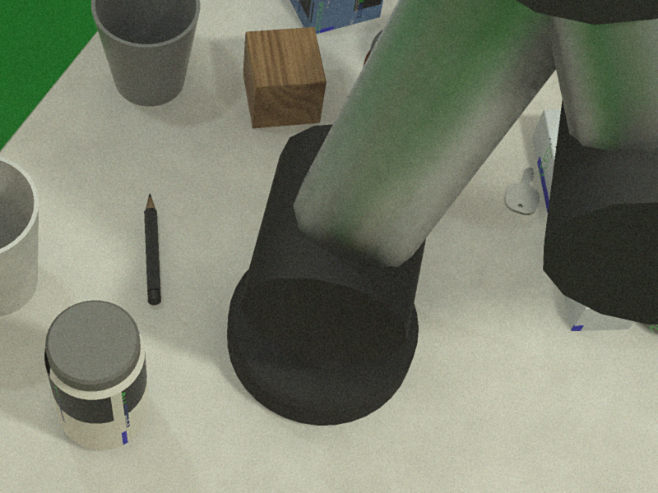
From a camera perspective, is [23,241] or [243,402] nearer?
[23,241]

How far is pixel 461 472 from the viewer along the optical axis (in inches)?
33.34

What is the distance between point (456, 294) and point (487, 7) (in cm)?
44.1

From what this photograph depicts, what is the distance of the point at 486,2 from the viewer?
0.499 m

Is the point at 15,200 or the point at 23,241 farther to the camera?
the point at 15,200

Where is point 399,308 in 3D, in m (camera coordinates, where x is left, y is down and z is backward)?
(-0.042, 0.037, -0.711)

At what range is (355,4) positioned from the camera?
3.342 ft

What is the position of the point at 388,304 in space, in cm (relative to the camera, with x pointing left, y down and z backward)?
(-3.5, 3.4, -70.2)

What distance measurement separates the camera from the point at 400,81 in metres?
0.568

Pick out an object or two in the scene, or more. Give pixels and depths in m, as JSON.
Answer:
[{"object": "pencil", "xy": [152, 253], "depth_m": 0.899}, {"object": "cube", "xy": [284, 77], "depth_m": 0.935}]

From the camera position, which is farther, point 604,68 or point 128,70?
point 128,70

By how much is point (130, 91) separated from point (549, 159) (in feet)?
1.123

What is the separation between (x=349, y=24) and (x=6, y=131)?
0.795m

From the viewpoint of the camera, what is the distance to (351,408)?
0.829 metres

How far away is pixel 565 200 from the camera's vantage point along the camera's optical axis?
1.738ft

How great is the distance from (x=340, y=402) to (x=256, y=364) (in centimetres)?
6.5

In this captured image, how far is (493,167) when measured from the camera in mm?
982

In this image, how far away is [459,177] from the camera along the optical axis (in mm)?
620
